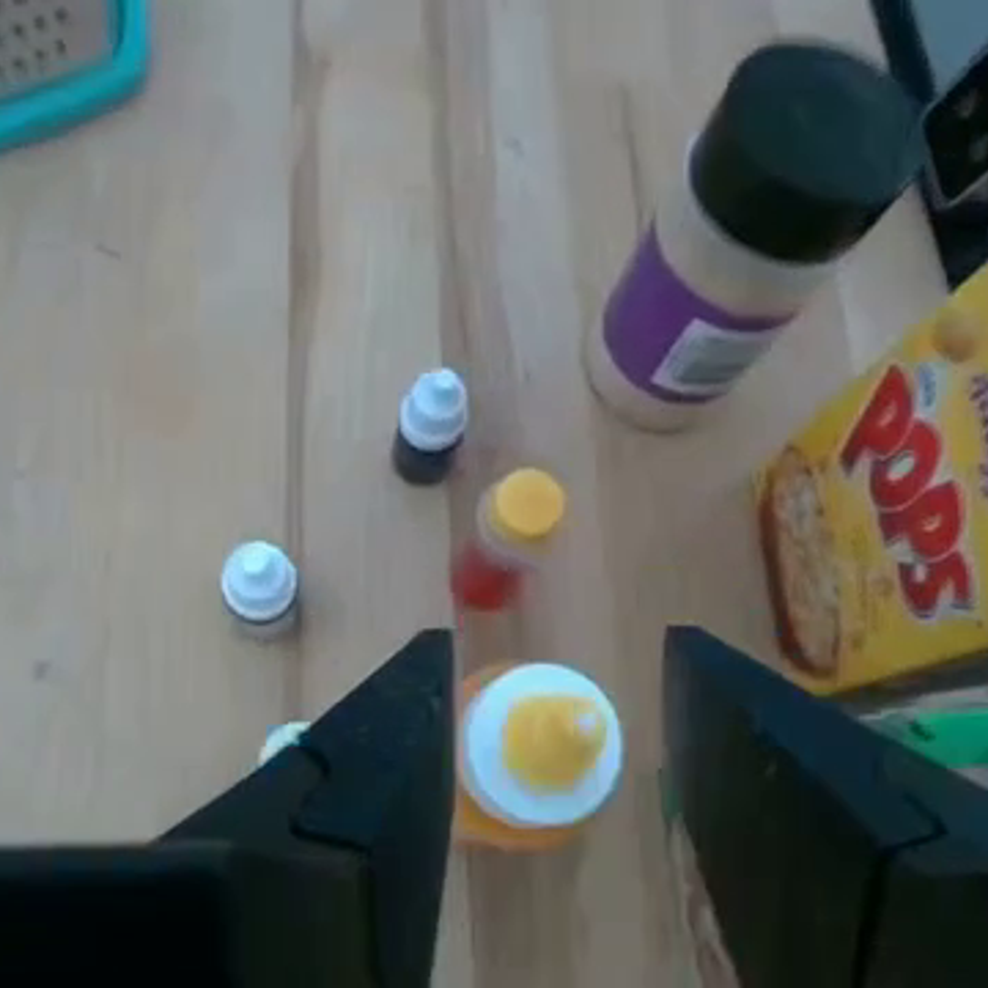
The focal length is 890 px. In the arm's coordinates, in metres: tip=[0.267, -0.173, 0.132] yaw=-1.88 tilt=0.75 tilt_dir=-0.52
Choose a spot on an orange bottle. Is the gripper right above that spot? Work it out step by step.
Orange bottle: at (536, 758)
Where the gripper would land: (482, 712)
Offset right in the picture ≈ 0.008 m
Offset up in the picture ≈ -0.008 m
Picture right, in the arm's axes = (cos(yaw), sin(yaw)) = (cos(-1.88), sin(-1.88)) = (-0.304, -0.953)
Picture up, in the arm's axes = (-sin(yaw), cos(yaw)) = (0.953, -0.304)
Move = offset right × picture right + offset up × picture up = 0.008 × (-0.304, -0.953) + (-0.008) × (0.953, -0.304) = (-0.010, -0.005) m
Goal = tip + move = (0.267, -0.173) + (-0.010, -0.005) = (0.257, -0.178) m
Length of the move = √((-0.010)² + (-0.005)²) = 0.011 m
Lined up (within 0.02 m)? 0.011 < 0.02, so yes
